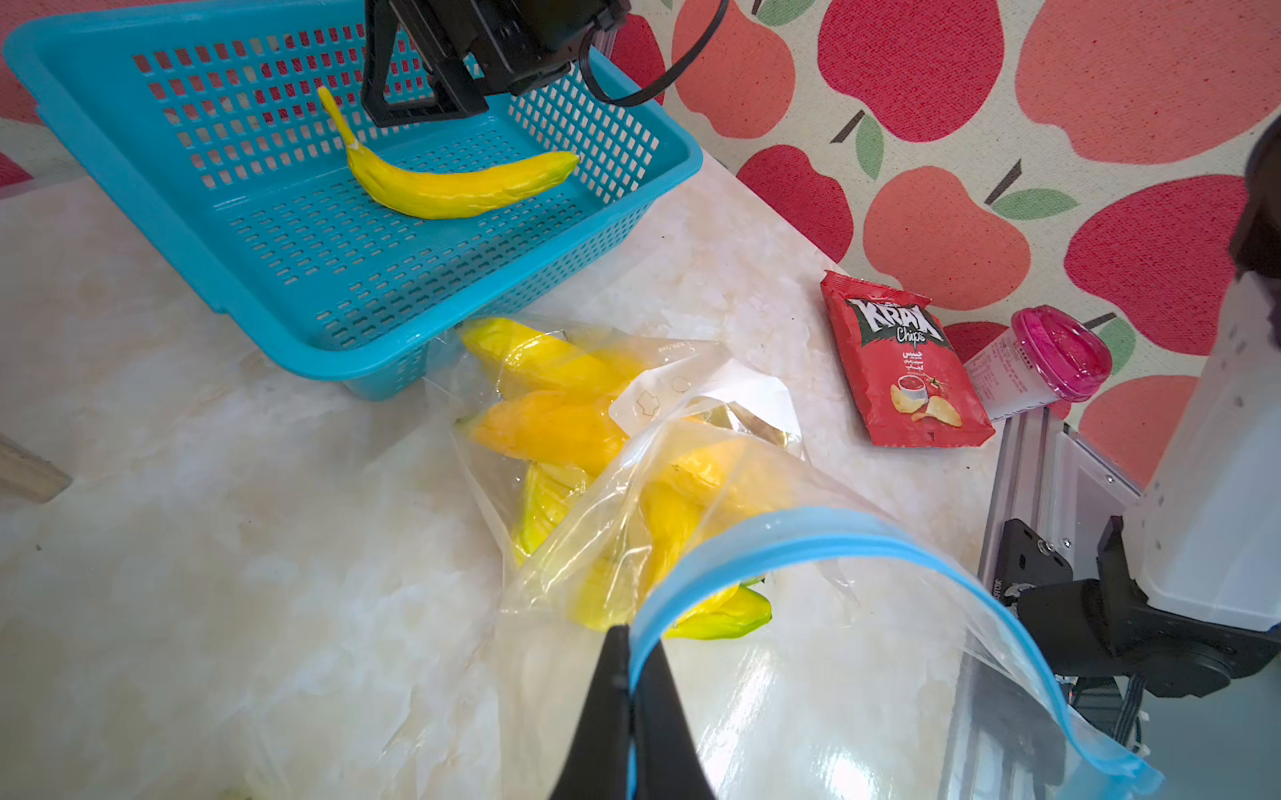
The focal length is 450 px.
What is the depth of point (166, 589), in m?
0.229
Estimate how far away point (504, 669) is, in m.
0.256
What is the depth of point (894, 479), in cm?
43.0
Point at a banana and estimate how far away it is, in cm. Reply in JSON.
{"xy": [424, 195], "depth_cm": 34.8}
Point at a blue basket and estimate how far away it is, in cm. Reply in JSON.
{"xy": [175, 93], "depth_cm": 27.7}
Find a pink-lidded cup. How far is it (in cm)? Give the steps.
Position in the image: (1047, 362)
Edge pixels: (1026, 308), (1047, 404)
Apparent size = √((1047 − 1026)² + (404 − 308)²) = 98 px
True size ≈ 9.2 cm
Distance from the camera = focal length × true size / apparent size = 450 × 9.2 / 98 = 42.2 cm
